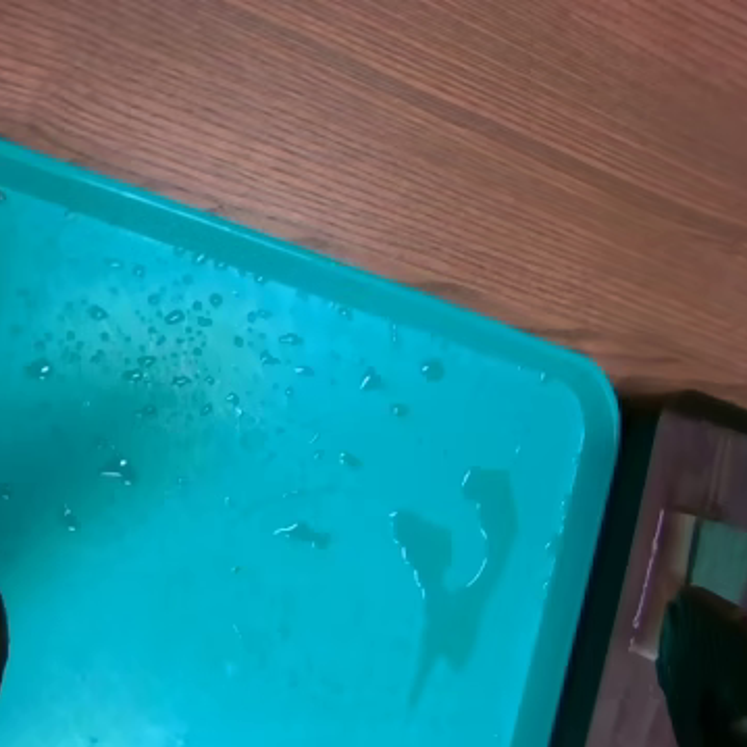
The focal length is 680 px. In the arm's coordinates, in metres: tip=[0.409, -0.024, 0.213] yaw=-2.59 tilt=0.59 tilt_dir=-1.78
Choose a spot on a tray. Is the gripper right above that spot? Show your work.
Tray: at (65, 394)
Going straight down, the gripper lands at: (120, 435)
Gap right in the image ≈ -0.022 m
Gap up in the image ≈ 0.018 m
Image right, in the arm's axes = (cos(yaw), sin(yaw)) = (cos(-2.59), sin(-2.59)) = (-0.852, -0.524)
Image up, in the arm's axes = (-sin(yaw), cos(yaw)) = (0.524, -0.852)
Move = gap right * image right + gap up * image up = -0.022 * (-0.852, -0.524) + 0.018 * (0.524, -0.852) = (0.028, -0.004) m
Target = tip + move = (0.409, -0.024) + (0.028, -0.004) = (0.437, -0.028) m
Length of the move = sqrt(0.028^2 + (-0.004)^2) = 0.028 m
Lined up (within 0.02 m)? 0.028 >= 0.02, so no
